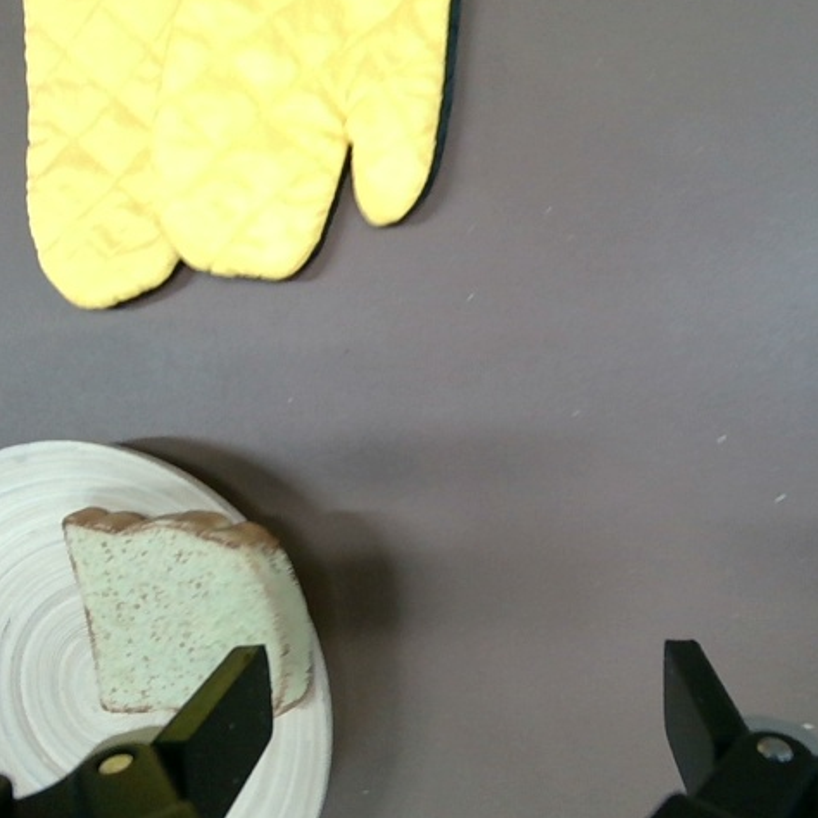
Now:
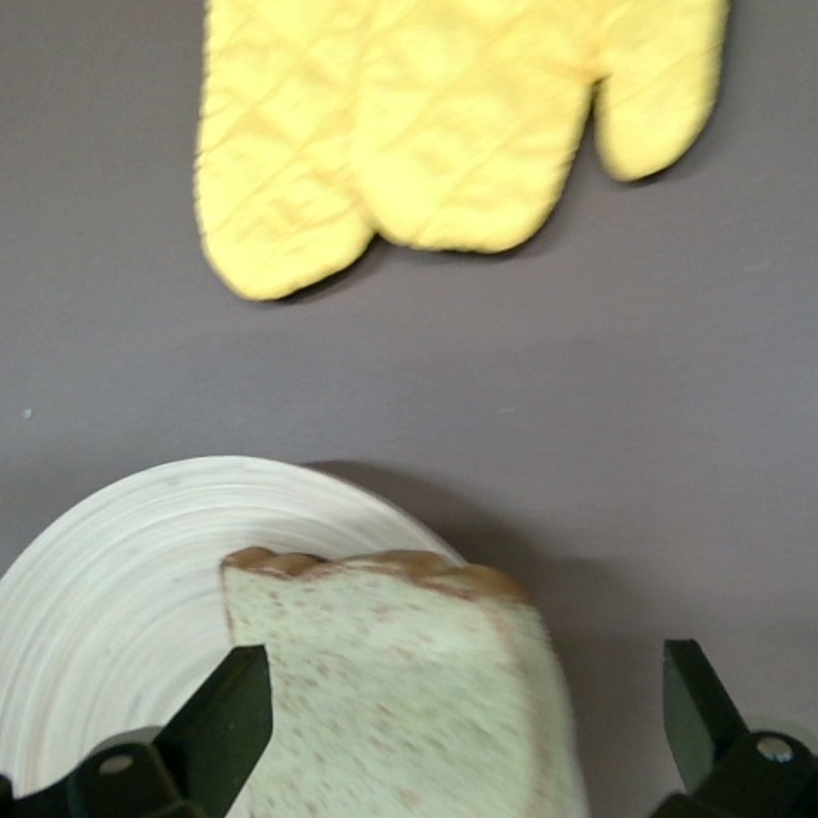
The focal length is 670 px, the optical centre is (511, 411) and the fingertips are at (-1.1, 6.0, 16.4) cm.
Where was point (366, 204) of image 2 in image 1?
[169, 238]
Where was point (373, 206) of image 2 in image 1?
[174, 241]
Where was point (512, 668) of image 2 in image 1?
[263, 592]
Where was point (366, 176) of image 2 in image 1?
[167, 218]
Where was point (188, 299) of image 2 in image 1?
[30, 302]
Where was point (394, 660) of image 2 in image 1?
[190, 589]
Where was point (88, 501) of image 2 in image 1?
out of view
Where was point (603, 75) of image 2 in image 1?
[353, 141]
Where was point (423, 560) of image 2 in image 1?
[209, 519]
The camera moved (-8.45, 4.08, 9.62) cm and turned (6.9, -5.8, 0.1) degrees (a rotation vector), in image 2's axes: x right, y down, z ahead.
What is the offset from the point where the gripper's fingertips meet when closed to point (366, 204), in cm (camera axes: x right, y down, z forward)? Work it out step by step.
Same point in image 1: (169, 238)
Lens distortion: small
Without the rotation = (169, 238) rotated by (-6.9, 5.8, -0.1) degrees = (257, 328)
Shift in y = 328 - 204 = 124 px
Pixels from centre = 328 - 411 = -83 px
Depth = (focal length * move down - pixels from centre * move ahead) / shift = (670 * 4.08 - (-83) * 9.62) / 124 = (2733.6 - (-798.46)) / 124 = 3532.06 / 124 = 28.5 cm
Right of the camera = (x - centre x) * depth / focal length = (366 - 511) * 28.5 / 670 = -6.2 cm
Down from the camera = (y - centre y) * depth / focal length = (204 - 411) * 28.5 / 670 = -8.8 cm
Offset = (right, down, depth) - fingertips = (-6.2, -8.8, 28.5) - (-1.1, 6.0, 16.4) = (-5.1, -14.8, 12.1) cm
Between the fingers? no
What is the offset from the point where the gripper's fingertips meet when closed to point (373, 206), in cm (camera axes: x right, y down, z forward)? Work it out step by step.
Same point in image 1: (174, 241)
Lens distortion: small
Without the rotation = (174, 241) rotated by (-6.9, 5.8, -0.1) degrees = (261, 331)
Shift in y = 331 - 206 = 125 px
Pixels from centre = 331 - 411 = -80 px
Depth = (focal length * move down - pixels from centre * move ahead) / shift = (670 * 4.08 - (-80) * 9.62) / 125 = (2733.6 - (-769.6)) / 125 = 3503.2 / 125 = 28.0 cm
Right of the camera = (x - centre x) * depth / focal length = (373 - 511) * 28.0 / 670 = -5.8 cm
Down from the camera = (y - centre y) * depth / focal length = (206 - 411) * 28.0 / 670 = -8.6 cm
Offset = (right, down, depth) - fingertips = (-5.8, -8.6, 28.0) - (-1.1, 6.0, 16.4) = (-4.7, -14.6, 11.6) cm
Between the fingers? no
